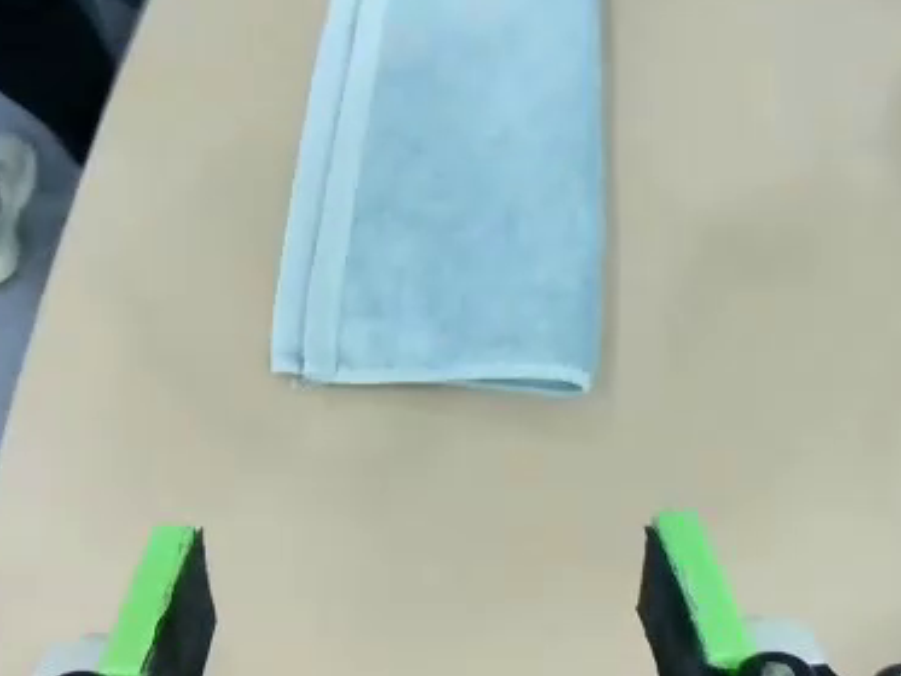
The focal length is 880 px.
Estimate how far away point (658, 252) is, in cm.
50.0
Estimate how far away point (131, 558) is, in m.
0.43
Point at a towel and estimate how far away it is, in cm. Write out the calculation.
Location: (445, 211)
Endpoints: (302, 139), (602, 166)
Size in pixels = sqrt((602 - 302)**2 + (166 - 139)**2) = 301 px
Actual size ~ 18.2 cm
Distance from the camera = focal length * actual size / size in pixels = 880 * 18.2 / 301 = 53.2 cm
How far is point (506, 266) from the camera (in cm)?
49.1
